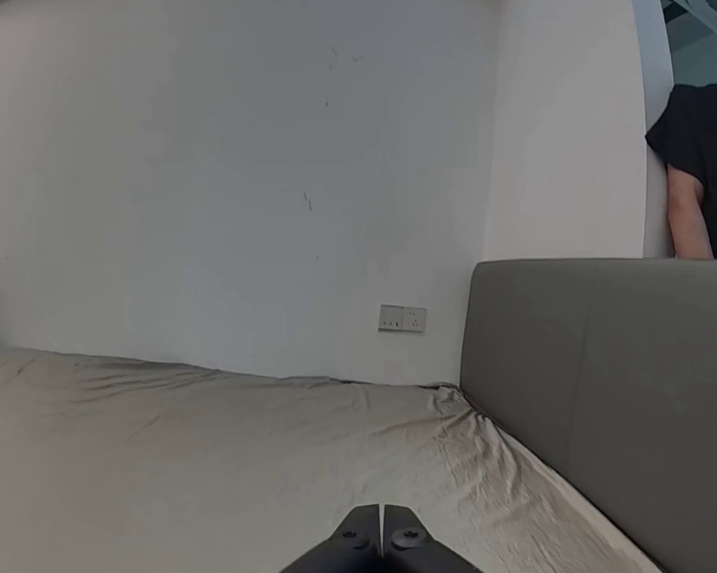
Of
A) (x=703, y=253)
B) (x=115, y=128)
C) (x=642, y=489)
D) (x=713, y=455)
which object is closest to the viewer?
(x=713, y=455)

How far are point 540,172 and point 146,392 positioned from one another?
1.378 metres

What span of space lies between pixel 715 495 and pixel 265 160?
1.546 metres

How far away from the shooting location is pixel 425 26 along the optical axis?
4.658 ft

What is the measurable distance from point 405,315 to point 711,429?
1132 millimetres

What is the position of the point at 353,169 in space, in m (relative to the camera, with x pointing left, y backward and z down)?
(0.024, -1.420, -0.437)

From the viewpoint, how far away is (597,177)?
808 millimetres

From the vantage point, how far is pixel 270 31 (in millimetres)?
1371

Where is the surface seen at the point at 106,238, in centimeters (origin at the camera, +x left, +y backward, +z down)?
(99.2, -134.3, -21.8)

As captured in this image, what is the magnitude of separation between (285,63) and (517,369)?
138.0 centimetres

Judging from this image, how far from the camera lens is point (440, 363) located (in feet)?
4.813

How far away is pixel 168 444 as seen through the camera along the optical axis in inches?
29.99

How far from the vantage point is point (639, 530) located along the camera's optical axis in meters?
0.443

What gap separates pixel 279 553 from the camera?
1.549ft

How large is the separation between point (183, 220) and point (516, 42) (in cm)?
144.1

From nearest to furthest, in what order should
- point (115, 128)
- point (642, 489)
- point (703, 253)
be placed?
point (642, 489)
point (703, 253)
point (115, 128)

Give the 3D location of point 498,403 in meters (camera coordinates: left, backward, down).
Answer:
(-0.414, -1.064, 0.341)

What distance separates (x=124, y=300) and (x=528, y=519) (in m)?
1.501

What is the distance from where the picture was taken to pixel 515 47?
4.189 ft

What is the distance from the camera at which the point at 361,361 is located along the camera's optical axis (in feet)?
4.734

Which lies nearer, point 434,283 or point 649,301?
point 649,301

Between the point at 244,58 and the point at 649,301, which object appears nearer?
the point at 649,301
